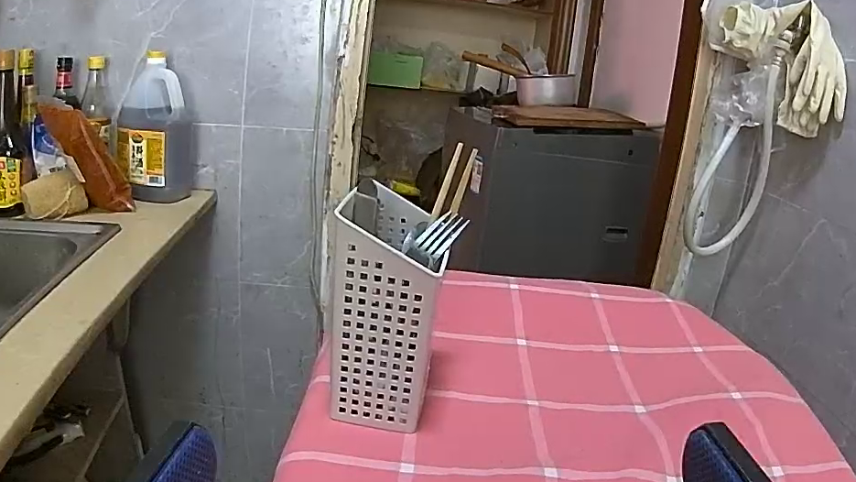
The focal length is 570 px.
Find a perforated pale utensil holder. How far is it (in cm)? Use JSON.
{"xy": [384, 294], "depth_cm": 38.6}
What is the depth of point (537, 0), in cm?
215.9
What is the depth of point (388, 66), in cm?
202.8
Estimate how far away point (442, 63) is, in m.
2.171
